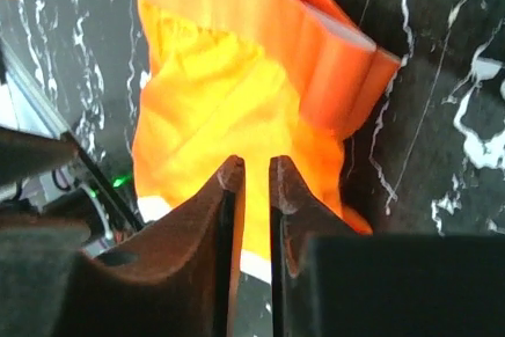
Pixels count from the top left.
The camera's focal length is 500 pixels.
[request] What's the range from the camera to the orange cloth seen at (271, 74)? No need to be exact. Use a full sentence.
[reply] Measured from the camera, the orange cloth is 21 cm away.
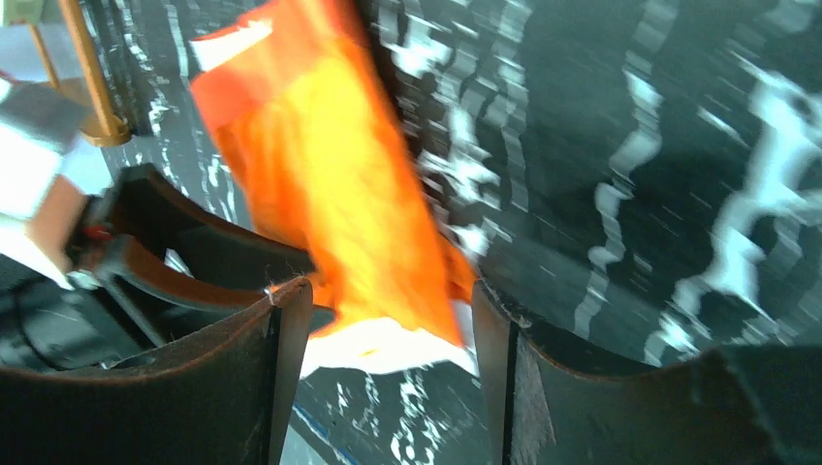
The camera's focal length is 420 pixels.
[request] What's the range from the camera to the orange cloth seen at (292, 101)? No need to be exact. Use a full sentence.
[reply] Measured from the camera, the orange cloth is 22 cm away.
